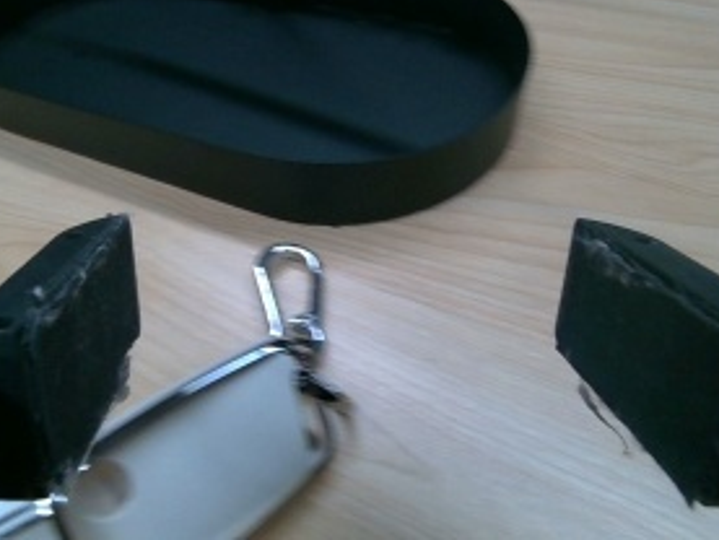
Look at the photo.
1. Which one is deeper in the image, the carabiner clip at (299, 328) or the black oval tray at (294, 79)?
The black oval tray is deeper.
